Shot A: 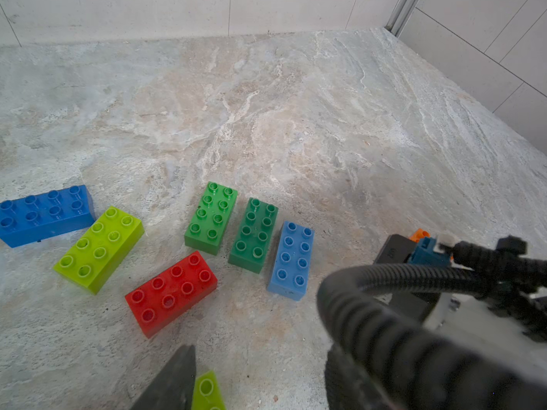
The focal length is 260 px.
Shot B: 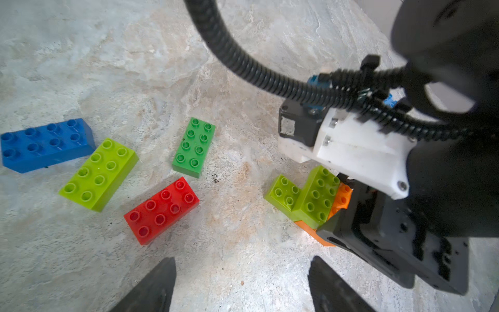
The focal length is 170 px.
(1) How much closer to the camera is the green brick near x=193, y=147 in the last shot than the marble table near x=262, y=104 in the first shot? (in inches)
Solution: 7 in.
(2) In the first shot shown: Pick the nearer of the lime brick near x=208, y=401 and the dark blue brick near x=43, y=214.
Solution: The lime brick.
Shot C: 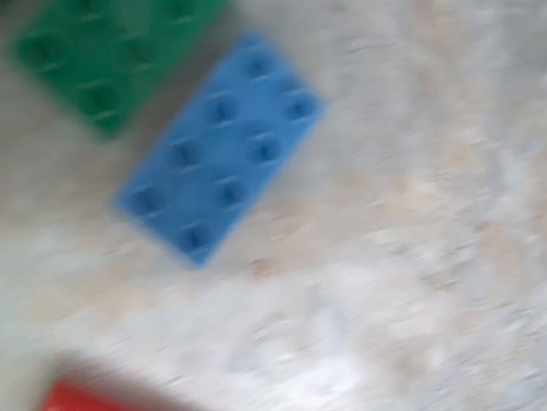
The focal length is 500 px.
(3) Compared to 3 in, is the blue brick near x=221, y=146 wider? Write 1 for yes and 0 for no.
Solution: 0
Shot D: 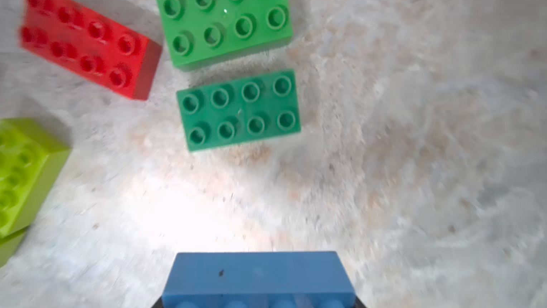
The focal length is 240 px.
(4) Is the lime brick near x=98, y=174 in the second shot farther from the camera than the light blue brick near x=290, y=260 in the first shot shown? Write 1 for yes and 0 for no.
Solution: 0
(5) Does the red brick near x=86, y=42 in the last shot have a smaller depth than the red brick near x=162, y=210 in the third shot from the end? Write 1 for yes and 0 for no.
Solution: 1
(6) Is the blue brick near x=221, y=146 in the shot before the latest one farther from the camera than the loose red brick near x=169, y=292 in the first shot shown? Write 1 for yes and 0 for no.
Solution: 0
